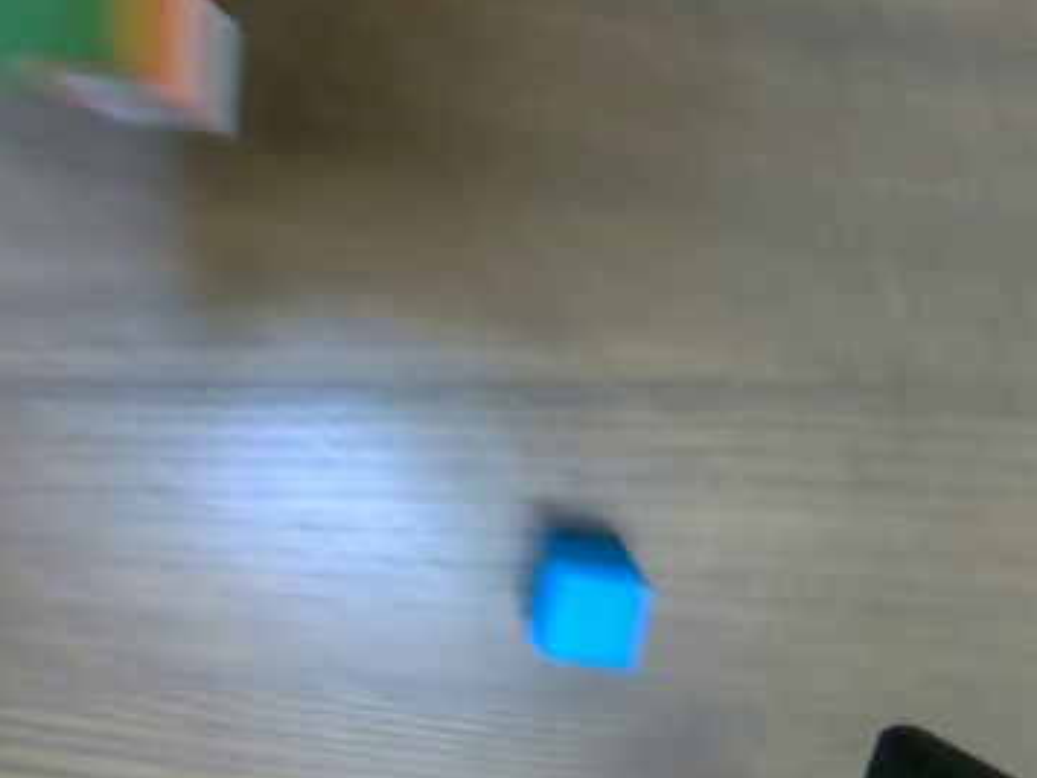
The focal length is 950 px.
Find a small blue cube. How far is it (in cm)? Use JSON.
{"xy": [586, 601], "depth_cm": 26.1}
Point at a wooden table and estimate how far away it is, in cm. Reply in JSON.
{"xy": [921, 292], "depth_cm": 25.8}
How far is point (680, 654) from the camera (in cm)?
29.3
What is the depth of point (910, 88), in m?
0.243
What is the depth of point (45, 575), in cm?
28.9
